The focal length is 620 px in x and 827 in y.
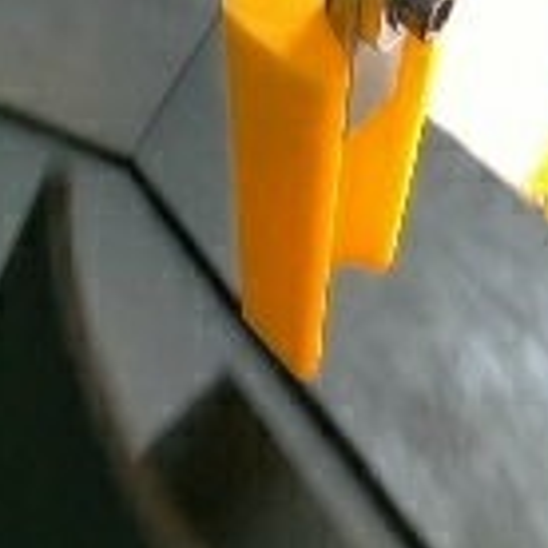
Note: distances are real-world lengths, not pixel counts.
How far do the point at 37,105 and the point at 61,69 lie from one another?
0.089 ft

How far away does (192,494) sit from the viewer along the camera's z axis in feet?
0.672

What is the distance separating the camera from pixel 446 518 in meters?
0.313

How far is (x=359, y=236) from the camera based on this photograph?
0.188 metres

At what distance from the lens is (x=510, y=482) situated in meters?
0.323

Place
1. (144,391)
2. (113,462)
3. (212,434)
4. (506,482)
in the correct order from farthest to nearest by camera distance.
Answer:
(506,482) > (144,391) > (212,434) > (113,462)

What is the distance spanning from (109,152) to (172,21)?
0.109 m

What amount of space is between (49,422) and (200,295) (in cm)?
24.9

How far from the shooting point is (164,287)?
344mm

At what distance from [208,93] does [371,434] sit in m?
0.240

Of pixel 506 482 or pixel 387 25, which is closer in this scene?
pixel 387 25

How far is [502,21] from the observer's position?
0.523 meters

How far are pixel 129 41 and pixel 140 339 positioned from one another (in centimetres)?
21.3

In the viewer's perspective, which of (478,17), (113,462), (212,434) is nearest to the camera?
(113,462)

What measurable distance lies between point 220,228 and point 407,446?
154mm

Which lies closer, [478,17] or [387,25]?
[387,25]

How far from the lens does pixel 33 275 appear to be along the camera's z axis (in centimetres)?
12.8

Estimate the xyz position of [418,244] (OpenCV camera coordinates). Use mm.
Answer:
(94, -15, 402)

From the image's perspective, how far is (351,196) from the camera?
17.7 centimetres

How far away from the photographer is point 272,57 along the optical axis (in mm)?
124

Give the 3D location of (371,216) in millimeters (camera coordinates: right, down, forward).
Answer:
(29, -13, 182)

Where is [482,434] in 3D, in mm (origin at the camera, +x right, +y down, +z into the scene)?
(110, 63, 336)

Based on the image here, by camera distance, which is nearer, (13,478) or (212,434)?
(13,478)
